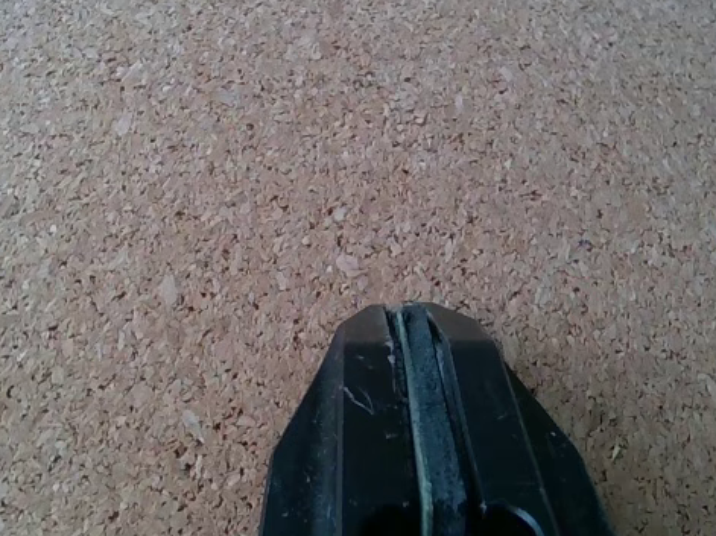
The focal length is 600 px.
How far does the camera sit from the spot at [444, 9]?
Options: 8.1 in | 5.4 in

5.4 in

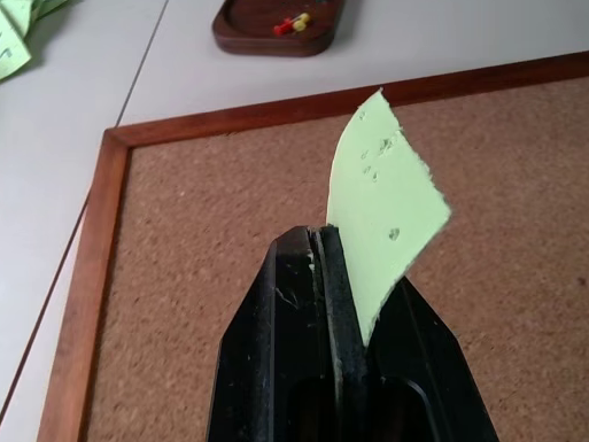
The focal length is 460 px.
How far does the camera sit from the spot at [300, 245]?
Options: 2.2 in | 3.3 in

3.3 in

